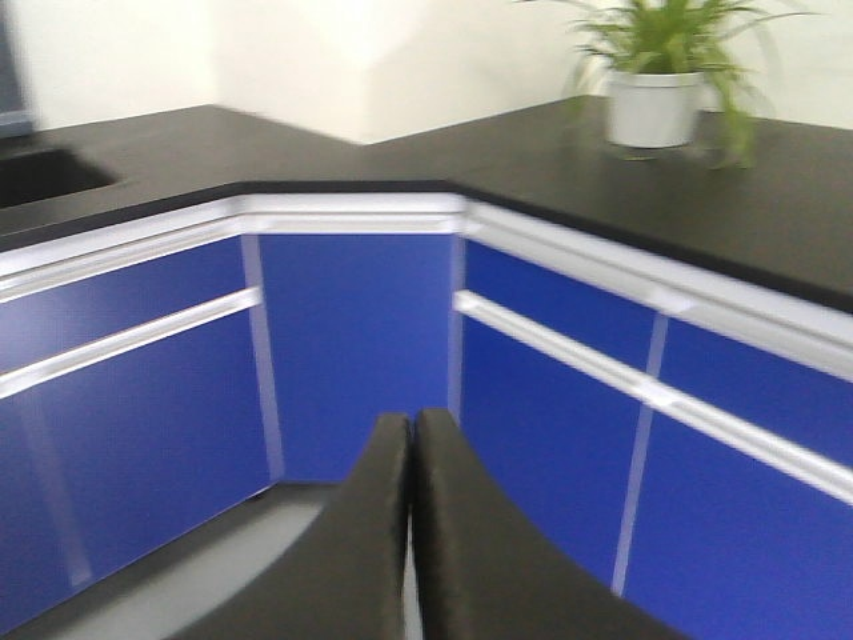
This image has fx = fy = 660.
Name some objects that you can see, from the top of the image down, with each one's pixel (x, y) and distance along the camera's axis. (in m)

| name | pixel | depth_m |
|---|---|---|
| green potted plant | [659, 55] | 1.127 |
| black sink | [31, 175] | 1.221 |
| blue kitchen cabinet | [360, 324] | 1.217 |
| blue kitchen cabinet | [41, 324] | 1.005 |
| blue kitchen cabinet | [620, 328] | 0.920 |
| blue kitchen cabinet | [812, 408] | 0.746 |
| blue kitchen cabinet | [559, 440] | 1.079 |
| blue kitchen cabinet | [153, 442] | 1.185 |
| blue kitchen cabinet | [727, 546] | 0.888 |

